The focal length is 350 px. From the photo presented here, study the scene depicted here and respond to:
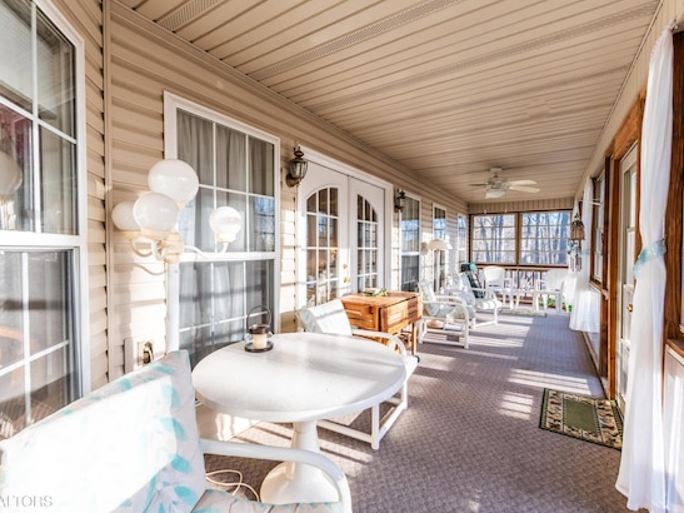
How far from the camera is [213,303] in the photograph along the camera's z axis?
2.34m

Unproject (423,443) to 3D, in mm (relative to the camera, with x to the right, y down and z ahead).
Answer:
(534, 1225, 2253)

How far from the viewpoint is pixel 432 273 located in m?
6.33

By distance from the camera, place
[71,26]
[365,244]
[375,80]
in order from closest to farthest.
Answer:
[71,26] < [375,80] < [365,244]

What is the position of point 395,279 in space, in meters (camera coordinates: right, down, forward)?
(0.76, 0.33, 4.85)

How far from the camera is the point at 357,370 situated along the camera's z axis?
5.41ft

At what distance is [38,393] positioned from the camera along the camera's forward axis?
1.29 metres

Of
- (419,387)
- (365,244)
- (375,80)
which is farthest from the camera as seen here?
(365,244)

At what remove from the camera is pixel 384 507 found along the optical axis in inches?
67.2

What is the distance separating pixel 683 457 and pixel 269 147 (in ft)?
9.62

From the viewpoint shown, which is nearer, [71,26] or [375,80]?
[71,26]

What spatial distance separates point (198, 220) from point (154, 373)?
1.27m

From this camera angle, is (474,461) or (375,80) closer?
(474,461)

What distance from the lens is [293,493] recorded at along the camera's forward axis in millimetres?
1702

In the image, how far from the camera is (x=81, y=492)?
829 mm

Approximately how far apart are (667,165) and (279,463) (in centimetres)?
254

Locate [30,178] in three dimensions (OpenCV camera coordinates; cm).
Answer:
(-112, -28, 125)

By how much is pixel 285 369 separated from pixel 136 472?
0.77 meters

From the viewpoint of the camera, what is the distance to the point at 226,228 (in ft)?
6.35

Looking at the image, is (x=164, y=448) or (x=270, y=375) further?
(x=270, y=375)

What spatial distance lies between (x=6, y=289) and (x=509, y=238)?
9.15m

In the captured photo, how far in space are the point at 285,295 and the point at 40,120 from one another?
1.93m

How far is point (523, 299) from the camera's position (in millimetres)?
8482
